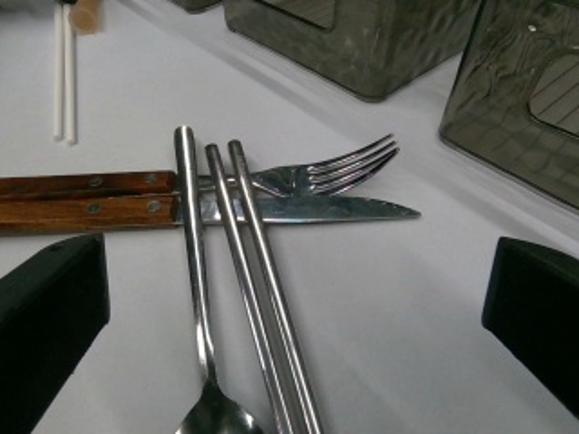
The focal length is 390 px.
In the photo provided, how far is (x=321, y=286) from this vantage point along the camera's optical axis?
0.155 m

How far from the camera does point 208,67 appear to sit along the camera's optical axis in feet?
0.853

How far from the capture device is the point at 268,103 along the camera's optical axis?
23.1 centimetres

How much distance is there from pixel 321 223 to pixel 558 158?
0.102m

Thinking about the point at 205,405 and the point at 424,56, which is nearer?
the point at 205,405

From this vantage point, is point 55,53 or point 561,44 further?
point 55,53

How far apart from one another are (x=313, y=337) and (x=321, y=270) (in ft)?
0.094

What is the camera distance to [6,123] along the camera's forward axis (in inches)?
8.84

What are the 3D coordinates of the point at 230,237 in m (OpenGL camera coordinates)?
(-0.025, -0.009, -0.163)

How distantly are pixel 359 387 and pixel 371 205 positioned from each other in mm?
79

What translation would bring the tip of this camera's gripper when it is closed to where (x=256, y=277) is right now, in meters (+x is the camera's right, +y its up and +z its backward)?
(-0.012, -0.016, -0.044)

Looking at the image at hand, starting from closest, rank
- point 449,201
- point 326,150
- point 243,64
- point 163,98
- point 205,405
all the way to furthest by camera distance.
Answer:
point 205,405
point 449,201
point 326,150
point 163,98
point 243,64

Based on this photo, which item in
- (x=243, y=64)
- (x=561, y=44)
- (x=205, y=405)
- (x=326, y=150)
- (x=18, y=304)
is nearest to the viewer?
(x=18, y=304)

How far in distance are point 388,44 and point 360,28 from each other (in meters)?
0.016

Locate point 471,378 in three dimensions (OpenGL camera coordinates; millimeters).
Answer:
(59, -53, -133)

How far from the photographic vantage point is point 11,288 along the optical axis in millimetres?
60

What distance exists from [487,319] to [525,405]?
0.053 metres

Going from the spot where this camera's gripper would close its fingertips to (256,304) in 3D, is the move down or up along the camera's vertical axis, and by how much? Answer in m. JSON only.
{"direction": "down", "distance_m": 0.024}

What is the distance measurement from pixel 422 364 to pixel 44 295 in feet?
0.390

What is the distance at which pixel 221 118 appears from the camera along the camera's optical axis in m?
0.223

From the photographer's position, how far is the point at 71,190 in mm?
172

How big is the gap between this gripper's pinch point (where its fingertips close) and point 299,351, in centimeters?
4.4

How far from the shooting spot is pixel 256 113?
0.226 metres

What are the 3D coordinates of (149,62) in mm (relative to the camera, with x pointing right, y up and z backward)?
(-99, 109, -267)

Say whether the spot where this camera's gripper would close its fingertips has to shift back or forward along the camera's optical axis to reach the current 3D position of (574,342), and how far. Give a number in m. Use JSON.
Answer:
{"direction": "back", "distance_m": 0.036}

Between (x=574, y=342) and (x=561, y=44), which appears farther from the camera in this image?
(x=561, y=44)

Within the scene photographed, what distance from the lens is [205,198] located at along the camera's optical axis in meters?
0.179
